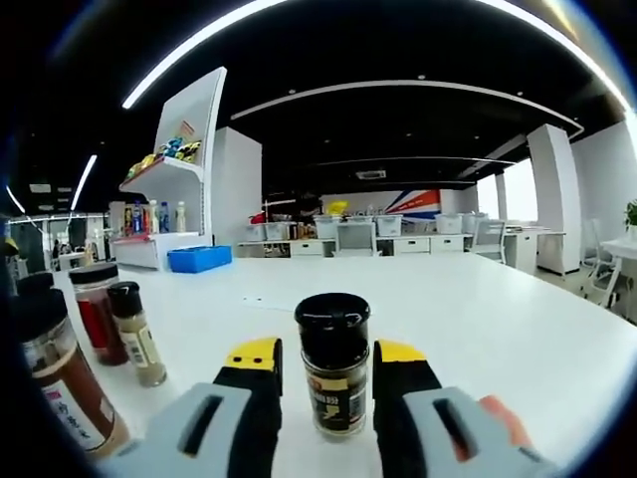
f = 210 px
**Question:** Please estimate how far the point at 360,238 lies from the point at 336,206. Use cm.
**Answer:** 44.8

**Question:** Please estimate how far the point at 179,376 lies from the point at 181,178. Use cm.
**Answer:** 116.4

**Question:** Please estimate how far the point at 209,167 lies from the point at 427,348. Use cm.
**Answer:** 129.5

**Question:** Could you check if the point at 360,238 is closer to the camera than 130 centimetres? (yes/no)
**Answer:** no

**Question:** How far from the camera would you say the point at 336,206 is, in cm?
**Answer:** 234.3

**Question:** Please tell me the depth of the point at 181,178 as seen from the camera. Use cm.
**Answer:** 94.9

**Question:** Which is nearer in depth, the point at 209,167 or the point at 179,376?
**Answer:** point at 179,376

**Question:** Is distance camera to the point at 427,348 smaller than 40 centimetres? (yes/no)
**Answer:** yes

